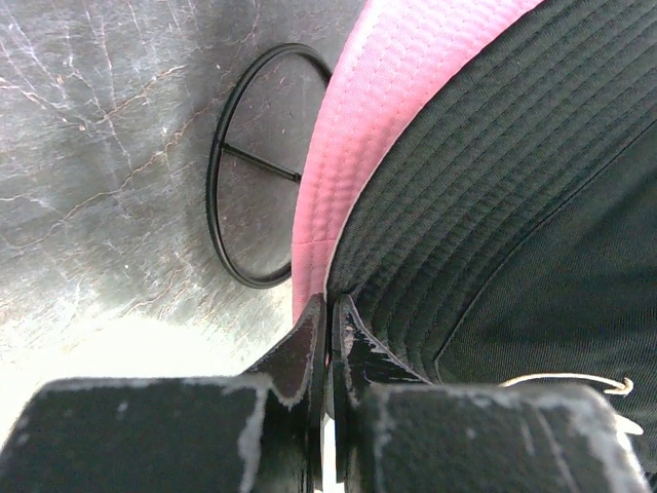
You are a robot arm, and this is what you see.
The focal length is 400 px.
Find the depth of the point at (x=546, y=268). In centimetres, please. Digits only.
17.3
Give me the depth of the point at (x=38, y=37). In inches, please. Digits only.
4.3
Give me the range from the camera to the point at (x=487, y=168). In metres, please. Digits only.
0.152
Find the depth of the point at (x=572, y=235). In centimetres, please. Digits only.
16.9
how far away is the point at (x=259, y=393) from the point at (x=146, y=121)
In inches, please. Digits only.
5.4
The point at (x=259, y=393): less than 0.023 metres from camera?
no
